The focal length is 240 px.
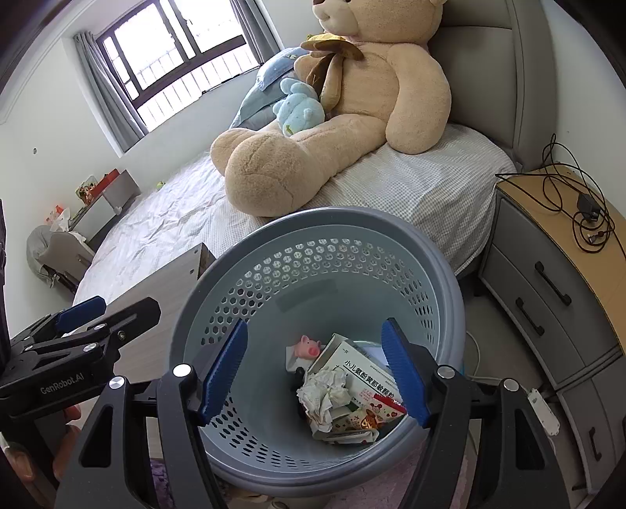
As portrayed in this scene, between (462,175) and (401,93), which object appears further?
(401,93)

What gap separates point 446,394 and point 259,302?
27.1 cm

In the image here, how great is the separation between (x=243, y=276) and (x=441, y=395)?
254mm

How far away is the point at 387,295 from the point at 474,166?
42.3 centimetres

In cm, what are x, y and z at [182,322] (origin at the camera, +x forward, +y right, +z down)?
(22.2, -13.8, 5.7)

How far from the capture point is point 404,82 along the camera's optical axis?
0.45m

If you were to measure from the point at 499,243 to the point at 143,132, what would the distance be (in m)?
2.35

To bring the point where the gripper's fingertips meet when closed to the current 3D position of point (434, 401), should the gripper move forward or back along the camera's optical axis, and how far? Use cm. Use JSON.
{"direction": "back", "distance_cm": 6.7}

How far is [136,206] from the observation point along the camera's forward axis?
128.7 centimetres

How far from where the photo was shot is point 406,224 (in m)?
0.19

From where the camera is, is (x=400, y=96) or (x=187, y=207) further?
(x=187, y=207)

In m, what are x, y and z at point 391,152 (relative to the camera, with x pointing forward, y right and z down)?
(0.551, 0.201, -0.298)

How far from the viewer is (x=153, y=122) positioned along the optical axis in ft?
5.17

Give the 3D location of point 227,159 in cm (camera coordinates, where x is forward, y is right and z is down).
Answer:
(63.2, -25.8, -32.0)

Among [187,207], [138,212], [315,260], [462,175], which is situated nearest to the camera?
[315,260]

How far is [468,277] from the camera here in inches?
29.72

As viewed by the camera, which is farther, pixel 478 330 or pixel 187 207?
pixel 187 207

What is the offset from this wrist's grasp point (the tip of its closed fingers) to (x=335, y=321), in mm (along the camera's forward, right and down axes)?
(221, 30, 43)

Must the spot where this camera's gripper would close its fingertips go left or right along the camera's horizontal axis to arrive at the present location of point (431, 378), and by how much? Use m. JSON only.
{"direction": "right", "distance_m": 0.041}

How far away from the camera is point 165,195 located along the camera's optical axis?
1.10 m

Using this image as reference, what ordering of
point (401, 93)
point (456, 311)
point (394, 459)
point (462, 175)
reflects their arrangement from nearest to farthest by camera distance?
point (394, 459), point (456, 311), point (462, 175), point (401, 93)

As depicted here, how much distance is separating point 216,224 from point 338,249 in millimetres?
464

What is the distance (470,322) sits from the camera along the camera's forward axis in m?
0.66

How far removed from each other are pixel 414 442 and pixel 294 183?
16.31 inches

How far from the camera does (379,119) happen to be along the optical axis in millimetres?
579

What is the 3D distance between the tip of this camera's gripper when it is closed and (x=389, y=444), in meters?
0.07

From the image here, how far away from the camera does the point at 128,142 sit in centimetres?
131.4
